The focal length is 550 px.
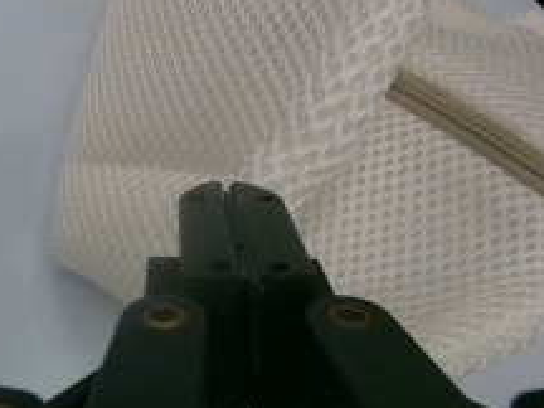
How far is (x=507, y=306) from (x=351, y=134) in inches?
2.95

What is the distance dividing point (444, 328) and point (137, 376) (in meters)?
0.136

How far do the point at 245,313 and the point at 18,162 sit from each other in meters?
0.147

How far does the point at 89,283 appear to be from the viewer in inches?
7.43

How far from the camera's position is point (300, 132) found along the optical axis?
14.5 centimetres

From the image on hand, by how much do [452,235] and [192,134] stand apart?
0.294ft

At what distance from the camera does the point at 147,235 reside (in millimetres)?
154

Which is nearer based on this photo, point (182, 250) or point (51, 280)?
point (182, 250)

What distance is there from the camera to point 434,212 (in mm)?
191

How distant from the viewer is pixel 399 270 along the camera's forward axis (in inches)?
7.31

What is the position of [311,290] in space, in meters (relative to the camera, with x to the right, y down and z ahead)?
(0.005, 0.013, 0.082)

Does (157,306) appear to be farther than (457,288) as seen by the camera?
No

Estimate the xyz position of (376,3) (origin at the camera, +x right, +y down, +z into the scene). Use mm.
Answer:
(26, -52, 149)

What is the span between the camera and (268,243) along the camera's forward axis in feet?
0.293

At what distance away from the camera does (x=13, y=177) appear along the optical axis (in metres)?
0.190

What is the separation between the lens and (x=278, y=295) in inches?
3.15
